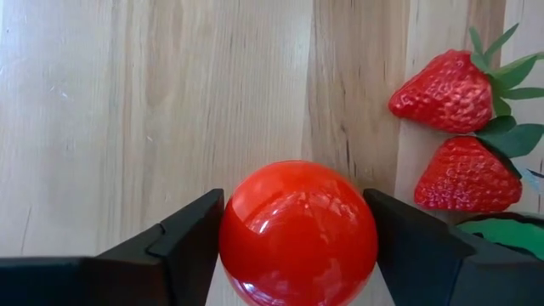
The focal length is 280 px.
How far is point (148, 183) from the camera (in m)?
0.122
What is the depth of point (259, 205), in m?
0.086
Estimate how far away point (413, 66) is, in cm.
12.5
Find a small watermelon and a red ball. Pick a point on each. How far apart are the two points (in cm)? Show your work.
Small watermelon: pixel (512, 229), depth: about 9.2 cm
Red ball: pixel (299, 238), depth: about 8.2 cm
Offset across the image: about 7.3 cm
Depth offset = 9.2 - 8.2 = 1.0 cm
Total distance = sqrt(offset across the image^2 + depth offset^2) = sqrt(7.3^2 + 1.0^2) = 7.4 cm
